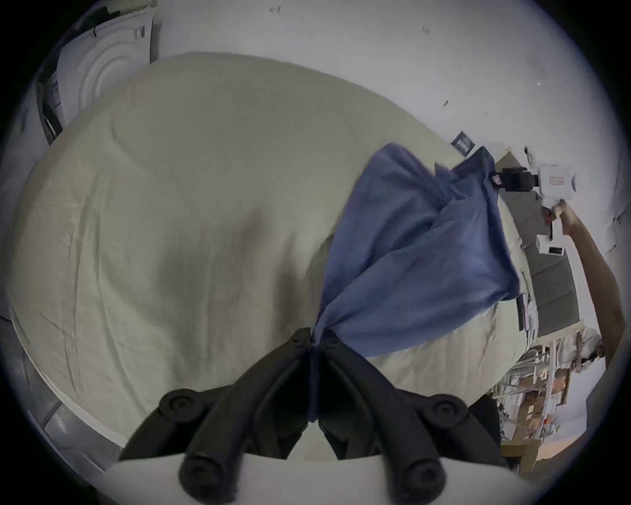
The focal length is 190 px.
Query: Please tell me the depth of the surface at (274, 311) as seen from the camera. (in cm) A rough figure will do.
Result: Roughly 15 centimetres.
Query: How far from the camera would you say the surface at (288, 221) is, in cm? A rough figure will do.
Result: Around 18 centimetres.
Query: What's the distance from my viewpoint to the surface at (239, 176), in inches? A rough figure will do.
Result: Depth: 7 inches.
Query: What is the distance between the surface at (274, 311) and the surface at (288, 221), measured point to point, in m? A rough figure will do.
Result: approx 0.09 metres
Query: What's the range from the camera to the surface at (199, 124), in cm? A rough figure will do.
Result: Somewhere near 19 centimetres.
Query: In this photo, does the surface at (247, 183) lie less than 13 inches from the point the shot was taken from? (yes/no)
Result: Yes
